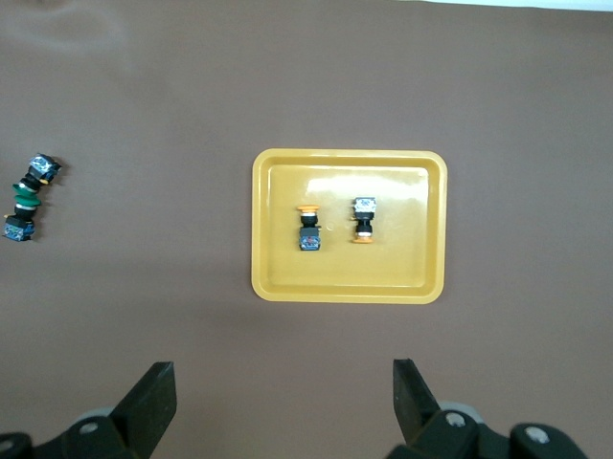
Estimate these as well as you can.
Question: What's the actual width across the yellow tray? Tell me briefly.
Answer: The yellow tray measures 33.4 cm across.

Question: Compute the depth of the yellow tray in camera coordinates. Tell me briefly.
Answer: The yellow tray sits 66.5 cm from the camera.

